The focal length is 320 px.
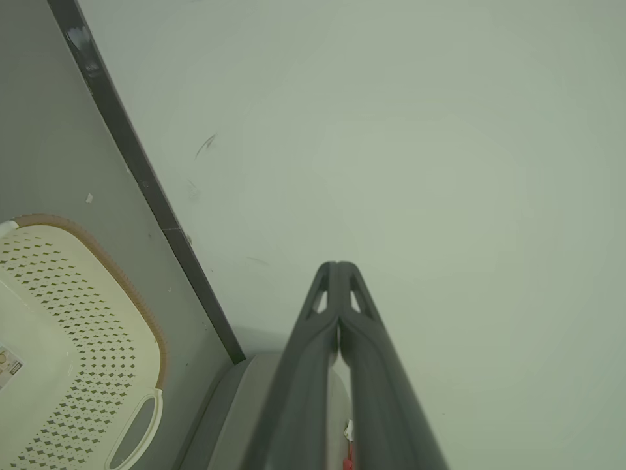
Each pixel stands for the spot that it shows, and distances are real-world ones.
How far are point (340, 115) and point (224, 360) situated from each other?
70.3 cm

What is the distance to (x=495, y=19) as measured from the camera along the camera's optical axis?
1.262 ft

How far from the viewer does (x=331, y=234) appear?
62.9 cm

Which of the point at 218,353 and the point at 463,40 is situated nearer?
the point at 463,40

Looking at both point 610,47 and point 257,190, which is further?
point 257,190

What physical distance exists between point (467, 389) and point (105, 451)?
0.778 meters

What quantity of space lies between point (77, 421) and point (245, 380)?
35.2cm

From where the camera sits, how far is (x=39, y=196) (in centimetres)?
46.5

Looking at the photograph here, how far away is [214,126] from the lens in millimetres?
554

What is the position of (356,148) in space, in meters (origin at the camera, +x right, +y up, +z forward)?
(0.071, 0.142, 0.526)

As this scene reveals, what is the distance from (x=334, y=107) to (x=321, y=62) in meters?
0.065

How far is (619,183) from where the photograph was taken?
0.448 m

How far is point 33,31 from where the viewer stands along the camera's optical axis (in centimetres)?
46.3

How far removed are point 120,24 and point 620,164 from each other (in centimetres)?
78.1

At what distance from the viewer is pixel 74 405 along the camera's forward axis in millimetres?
451

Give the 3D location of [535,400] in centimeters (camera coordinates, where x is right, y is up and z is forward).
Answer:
(57.4, -43.0, 78.3)

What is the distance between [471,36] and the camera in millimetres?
404

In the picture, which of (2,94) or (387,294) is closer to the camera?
(2,94)

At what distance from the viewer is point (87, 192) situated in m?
0.540

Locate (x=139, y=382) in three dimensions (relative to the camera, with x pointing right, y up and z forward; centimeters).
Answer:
(-23.6, -20.2, 46.2)

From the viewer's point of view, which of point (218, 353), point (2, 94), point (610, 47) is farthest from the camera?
point (218, 353)

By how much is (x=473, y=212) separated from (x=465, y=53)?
256 millimetres

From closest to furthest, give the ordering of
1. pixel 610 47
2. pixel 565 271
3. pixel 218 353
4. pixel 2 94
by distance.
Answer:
pixel 610 47, pixel 2 94, pixel 565 271, pixel 218 353
